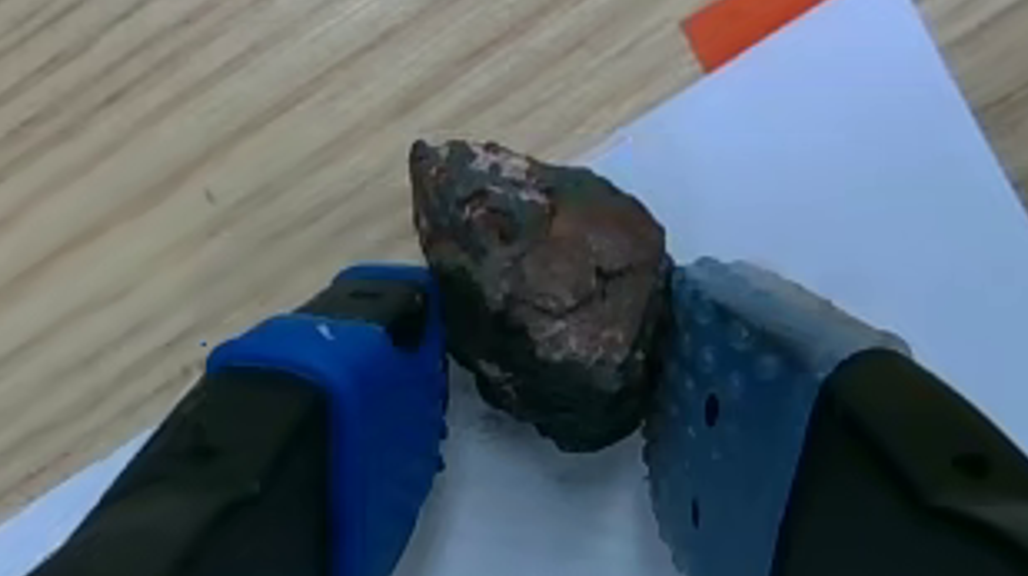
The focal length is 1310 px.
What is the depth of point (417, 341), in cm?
12.8
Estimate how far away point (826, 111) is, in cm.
12.3
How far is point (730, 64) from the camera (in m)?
0.123
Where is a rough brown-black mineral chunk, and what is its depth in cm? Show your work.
Position in the image: (547, 261)
Edge pixels: (444, 289), (662, 311)
Size in pixels = √((662 - 444)² + (311 - 289)²) = 219 px
Real size ≈ 2.2 cm
Distance = focal length · real size / size in pixels = 1310 · 2.2 / 219 = 13.2 cm
